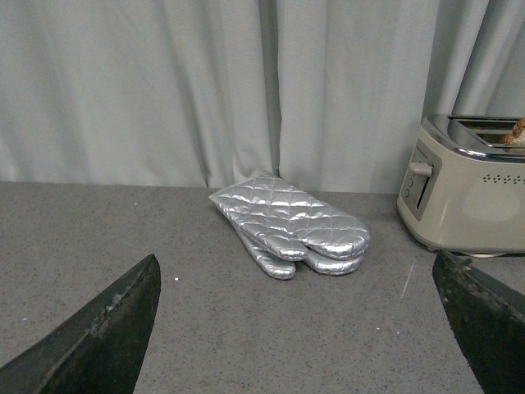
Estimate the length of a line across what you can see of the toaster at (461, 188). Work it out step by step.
True size ≈ 22.6 cm
Endpoints: (461, 116), (461, 252)
Size in pixels = 252 - 116 = 136 px
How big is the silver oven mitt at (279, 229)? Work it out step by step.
True size ≈ 27.8 cm
Endpoints: (213, 194), (355, 269)
Size in pixels = √((355 - 213)² + (269 - 194)²) = 161 px
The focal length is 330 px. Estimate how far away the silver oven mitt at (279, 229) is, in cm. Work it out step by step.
Distance = focal length · true size / size in pixels = 330 · 27.8 / 161 = 57.0 cm
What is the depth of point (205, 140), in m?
0.641
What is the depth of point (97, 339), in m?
0.067
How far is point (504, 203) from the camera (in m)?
0.456
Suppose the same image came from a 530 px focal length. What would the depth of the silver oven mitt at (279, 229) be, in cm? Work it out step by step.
Distance = focal length · true size / size in pixels = 530 · 27.8 / 161 = 91.5 cm
